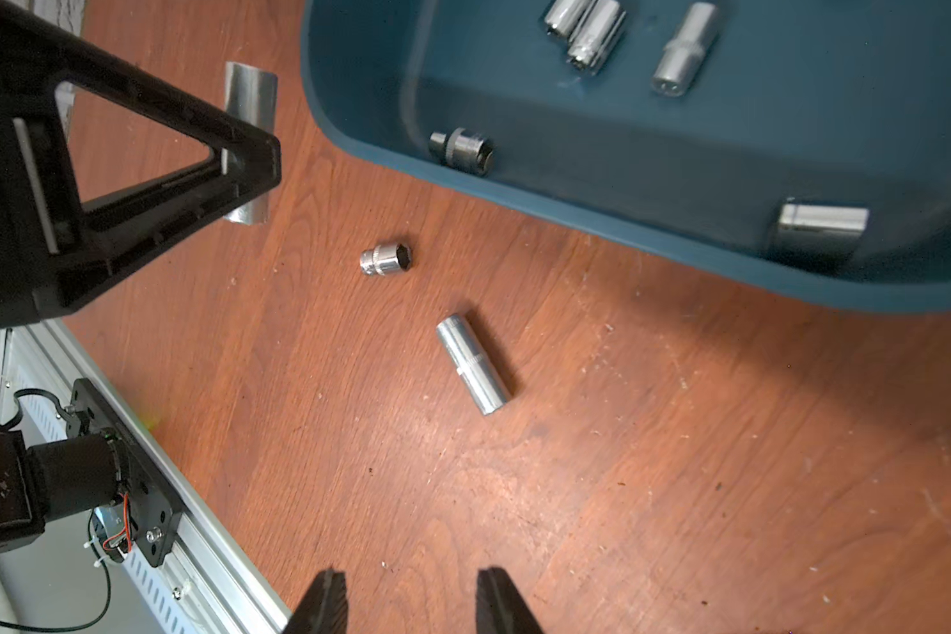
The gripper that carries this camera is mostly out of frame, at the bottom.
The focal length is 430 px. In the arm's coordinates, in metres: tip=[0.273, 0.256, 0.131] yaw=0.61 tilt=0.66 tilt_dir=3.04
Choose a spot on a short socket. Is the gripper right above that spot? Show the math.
Short socket: pixel (385, 260)
Going straight down, the gripper lands at: (554, 460)
Gap right in the image: about -0.084 m
Gap up in the image: about 0.089 m
Image right, in the arm's axes = (cos(yaw), sin(yaw)) = (cos(0.61), sin(0.61)) = (0.820, 0.573)
Image up, in the arm's axes = (-sin(yaw), cos(yaw)) = (-0.573, 0.820)
Move = gap right * image right + gap up * image up = -0.084 * (0.820, 0.573) + 0.089 * (-0.573, 0.820) = (-0.120, 0.025) m
Goal = tip + move = (0.273, 0.256) + (-0.120, 0.025) = (0.153, 0.281) m
Distance to move = sqrt((-0.120)^2 + 0.025^2) = 0.123 m
Lined up (within 0.02 m)? 0.123 >= 0.02, so no
